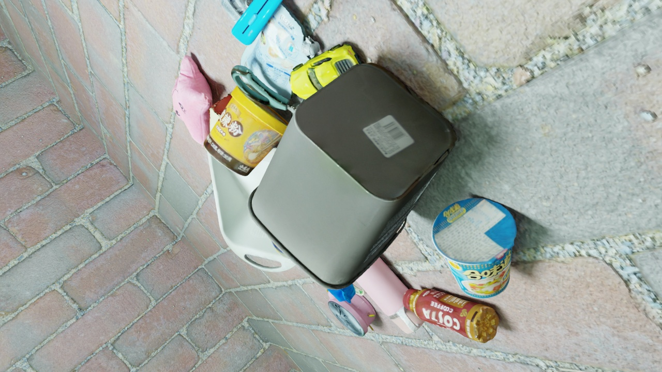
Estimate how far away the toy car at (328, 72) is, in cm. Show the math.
Endpoints: (291, 90), (354, 49)
Actual size ≈ 9.6 cm
Size in pixels = √((354 − 291)² + (90 − 49)²) = 75 px
Focal length ≈ 470 px
Distance = focal length × actual size ÷ size in pixels = 470 × 9.6 ÷ 75 = 60.2 cm
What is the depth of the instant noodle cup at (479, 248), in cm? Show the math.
Endpoints: (474, 197), (474, 298)
Actual size ≈ 12.8 cm
Size in pixels = 298 − 197 = 101 px
Distance = focal length × actual size ÷ size in pixels = 470 × 12.8 ÷ 101 = 59.6 cm
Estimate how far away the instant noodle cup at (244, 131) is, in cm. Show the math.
Endpoints: (266, 105), (226, 166)
Actual size ≈ 12.3 cm
Size in pixels = √((266 − 226)² + (166 − 105)²) = 73 px
Distance = focal length × actual size ÷ size in pixels = 470 × 12.3 ÷ 73 = 79.2 cm
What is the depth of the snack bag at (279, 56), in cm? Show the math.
Endpoints: (302, 26), (260, 80)
Actual size ≈ 10.1 cm
Size in pixels = √((302 − 260)² + (80 − 26)²) = 68 px
Distance = focal length × actual size ÷ size in pixels = 470 × 10.1 ÷ 68 = 69.8 cm
